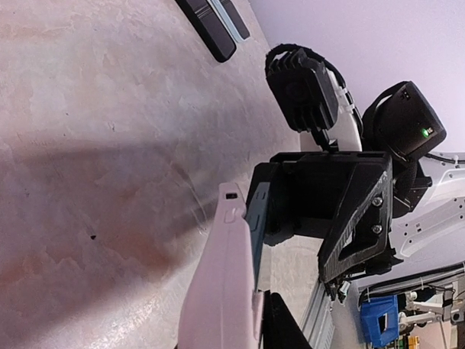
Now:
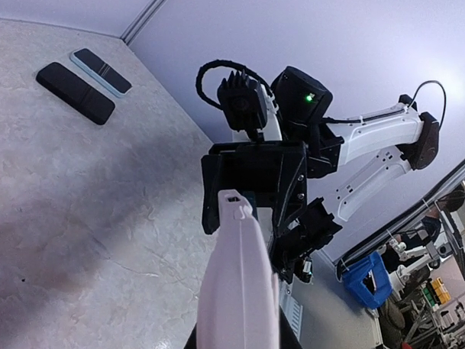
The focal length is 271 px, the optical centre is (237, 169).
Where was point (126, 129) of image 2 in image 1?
[240, 78]
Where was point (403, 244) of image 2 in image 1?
[415, 294]
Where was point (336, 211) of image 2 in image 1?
[399, 248]
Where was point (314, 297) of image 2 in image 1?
[342, 320]
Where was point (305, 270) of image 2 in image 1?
[342, 290]
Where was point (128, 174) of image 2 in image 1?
[237, 130]
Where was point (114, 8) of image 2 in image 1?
out of view
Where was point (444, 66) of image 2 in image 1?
out of view
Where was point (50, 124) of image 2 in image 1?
[169, 35]
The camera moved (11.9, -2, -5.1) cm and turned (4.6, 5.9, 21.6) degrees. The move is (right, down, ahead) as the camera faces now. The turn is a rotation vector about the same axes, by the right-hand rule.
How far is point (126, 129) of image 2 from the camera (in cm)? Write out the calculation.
Same point in image 1: (240, 78)
Lens distortion: too large to triangulate
Depth ≈ 45.8 cm
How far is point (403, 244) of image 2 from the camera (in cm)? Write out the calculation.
Same point in image 1: (415, 294)
Lens distortion: too large to triangulate
Depth ≈ 111.4 cm
